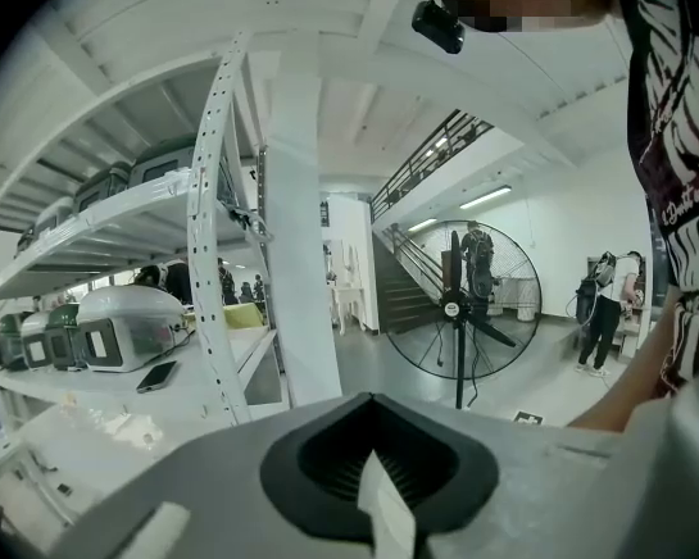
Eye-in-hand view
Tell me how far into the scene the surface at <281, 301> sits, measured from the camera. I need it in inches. About 29 in.
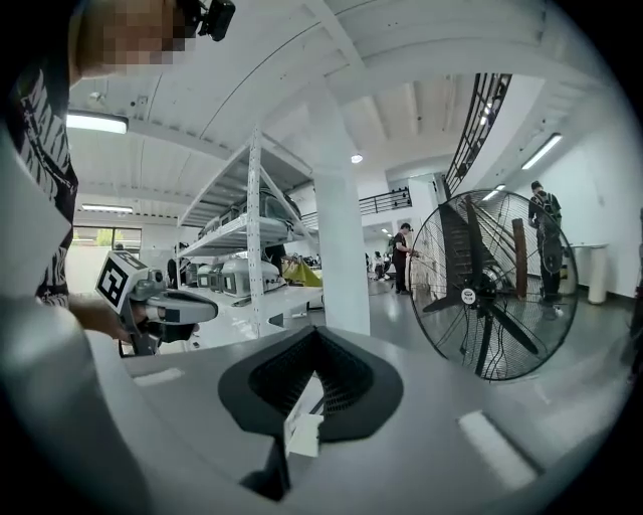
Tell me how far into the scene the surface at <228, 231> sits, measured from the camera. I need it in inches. About 27 in.
